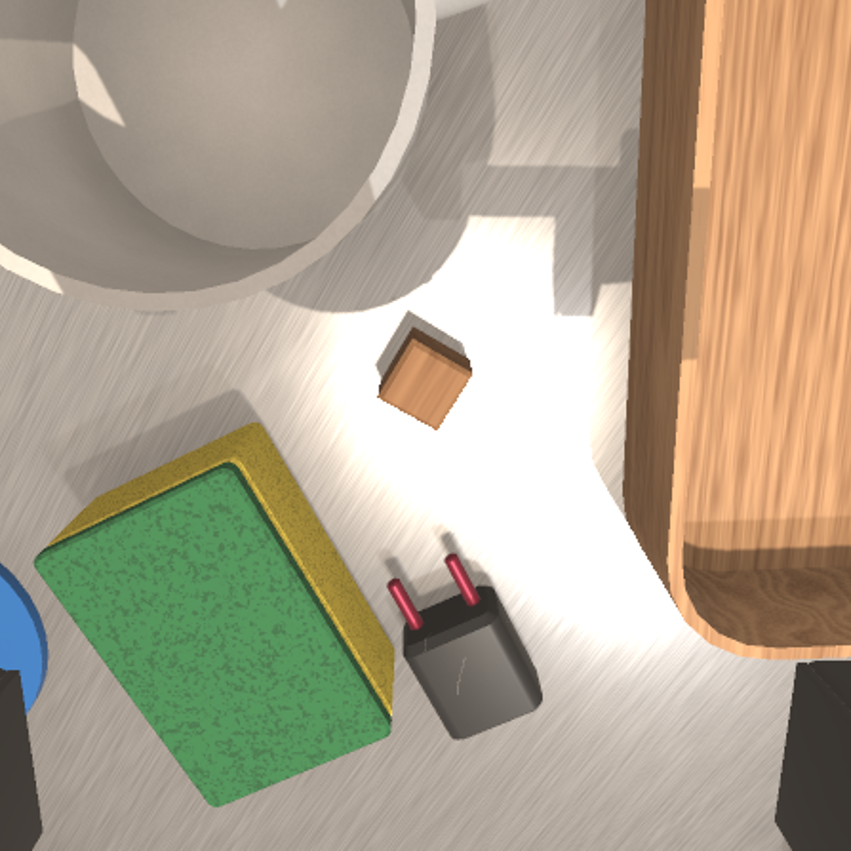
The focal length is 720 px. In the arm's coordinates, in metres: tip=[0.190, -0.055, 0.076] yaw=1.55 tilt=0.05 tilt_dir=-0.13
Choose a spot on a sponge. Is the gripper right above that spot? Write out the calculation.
Sponge: pixel (227, 617)
Going straight down, the gripper lands at: (416, 406)
Gap right in the picture: about -0.049 m
Gap up in the picture: about -0.046 m
Picture right, in the arm's axes = (cos(yaw), sin(yaw)) = (cos(1.55), sin(1.55)) = (0.021, 1.000)
Picture up, in the arm's axes = (-sin(yaw), cos(yaw)) = (-1.000, 0.021)
Move = gap right * picture right + gap up * picture up = -0.049 * (0.021, 1.000) + (-0.046) * (-1.000, 0.021) = (0.045, -0.050) m
New position = tip + move = (0.190, -0.055) + (0.045, -0.050) = (0.235, -0.105) m
Length of the move = sqrt(0.045^2 + (-0.050)^2) = 0.067 m
Lined up (within 0.02 m)? 0.067 >= 0.02, so no
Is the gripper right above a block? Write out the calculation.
Block: pixel (425, 379)
Going straight down, the gripper lands at: (416, 406)
Gap right in the picture: about 0.003 m
Gap up in the picture: about 0.013 m
Picture right, in the arm's axes = (cos(yaw), sin(yaw)) = (cos(1.55), sin(1.55)) = (0.021, 1.000)
Picture up, in the arm's axes = (-sin(yaw), cos(yaw)) = (-1.000, 0.021)
Move = gap right * picture right + gap up * picture up = 0.003 * (0.021, 1.000) + 0.013 * (-1.000, 0.021) = (-0.013, 0.003) m
New position = tip + move = (0.190, -0.055) + (-0.013, 0.003) = (0.177, -0.052) m
Length of the move = sqrt((-0.013)^2 + 0.003^2) = 0.013 m
Lined up (within 0.02 m)? 0.013 < 0.02, so yes
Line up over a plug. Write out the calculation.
Plug: pixel (469, 657)
Going straight down, the gripper lands at: (416, 406)
Gap right in the picture: about 0.015 m
Gap up in the picture: about -0.072 m
Picture right, in the arm's axes = (cos(yaw), sin(yaw)) = (cos(1.55), sin(1.55)) = (0.021, 1.000)
Picture up, in the arm's axes = (-sin(yaw), cos(yaw)) = (-1.000, 0.021)
Move = gap right * picture right + gap up * picture up = 0.015 * (0.021, 1.000) + (-0.072) * (-1.000, 0.021) = (0.072, 0.013) m
New position = tip + move = (0.190, -0.055) + (0.072, 0.013) = (0.262, -0.042) m
Length of the move = sqrt(0.072^2 + 0.013^2) = 0.073 m
Lined up before moving (within 0.02 m)? 0.073 >= 0.02, so no
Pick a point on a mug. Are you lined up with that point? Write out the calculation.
Mug: pixel (153, 92)
Going straight down, the gripper lands at: (416, 406)
Gap right in the picture: about -0.066 m
Gap up in the picture: about 0.084 m
Picture right, in the arm's axes = (cos(yaw), sin(yaw)) = (cos(1.55), sin(1.55)) = (0.021, 1.000)
Picture up, in the arm's axes = (-sin(yaw), cos(yaw)) = (-1.000, 0.021)
Move = gap right * picture right + gap up * picture up = -0.066 * (0.021, 1.000) + 0.084 * (-1.000, 0.021) = (-0.085, -0.064) m
New position = tip + move = (0.190, -0.055) + (-0.085, -0.064) = (0.105, -0.119) m
Length of the move = sqrt((-0.085)^2 + (-0.064)^2) = 0.106 m
Lined up (within 0.02 m)? 0.106 >= 0.02, so no
